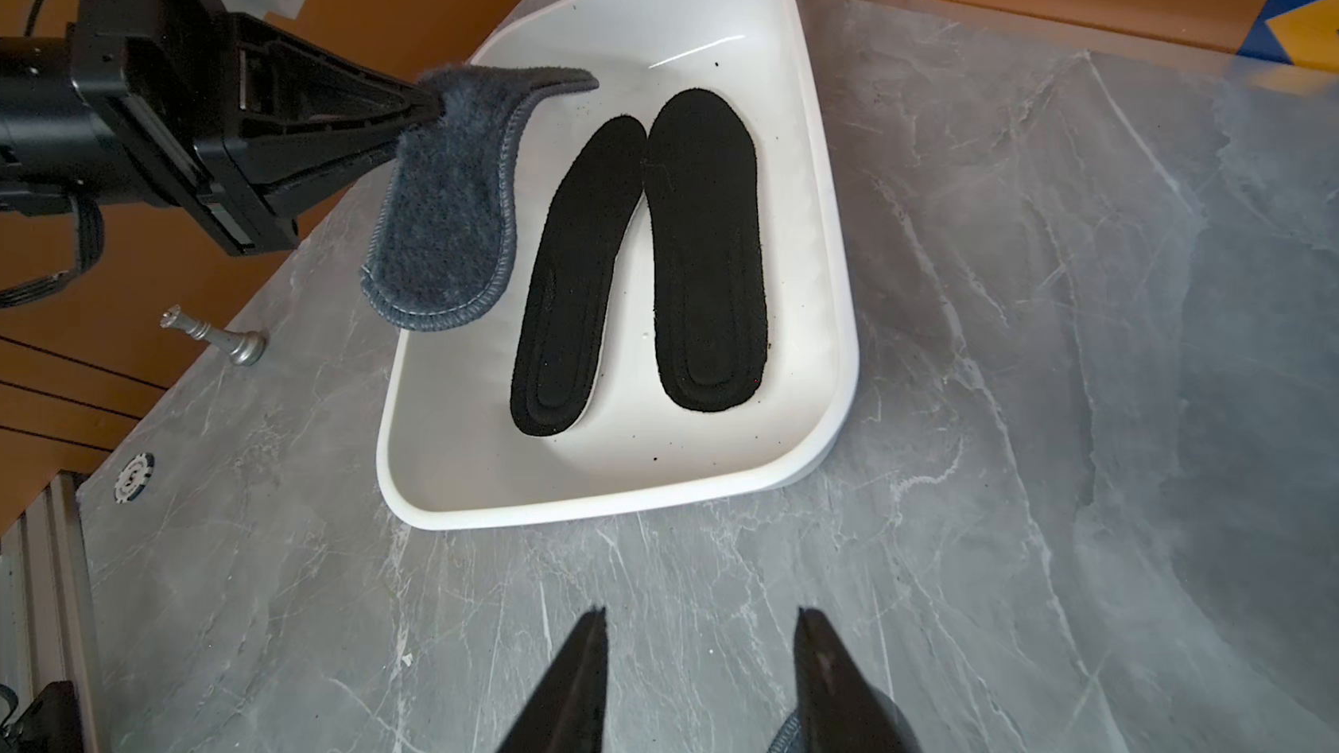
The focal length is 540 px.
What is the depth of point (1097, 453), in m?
0.23
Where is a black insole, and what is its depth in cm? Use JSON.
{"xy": [597, 198], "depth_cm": 38.4}
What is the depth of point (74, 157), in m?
0.19
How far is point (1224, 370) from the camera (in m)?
0.23
